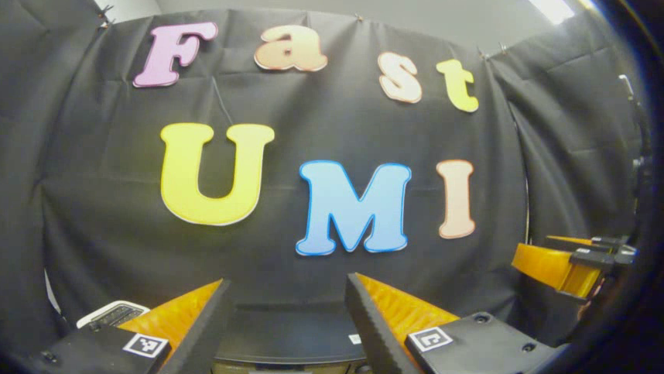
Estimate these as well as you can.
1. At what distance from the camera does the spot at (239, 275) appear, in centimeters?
about 65.5 centimeters
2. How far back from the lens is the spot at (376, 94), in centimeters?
about 76.5 centimeters
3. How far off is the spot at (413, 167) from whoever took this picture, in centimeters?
about 78.1 centimeters
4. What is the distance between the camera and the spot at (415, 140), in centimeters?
about 78.4 centimeters
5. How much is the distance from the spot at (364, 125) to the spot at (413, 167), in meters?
about 0.222 meters
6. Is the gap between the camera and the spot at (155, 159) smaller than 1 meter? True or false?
true
